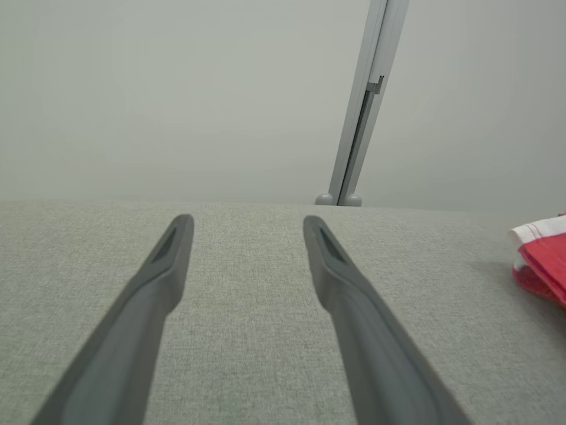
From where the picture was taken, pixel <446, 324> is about 22.1 centimetres away.
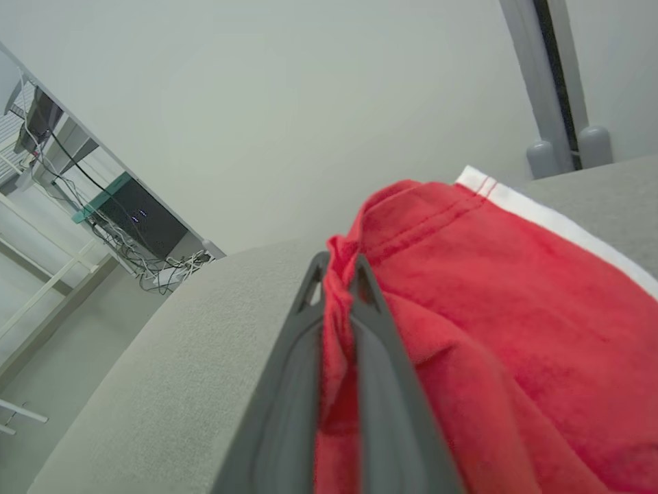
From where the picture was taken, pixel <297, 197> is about 82.3 centimetres away.
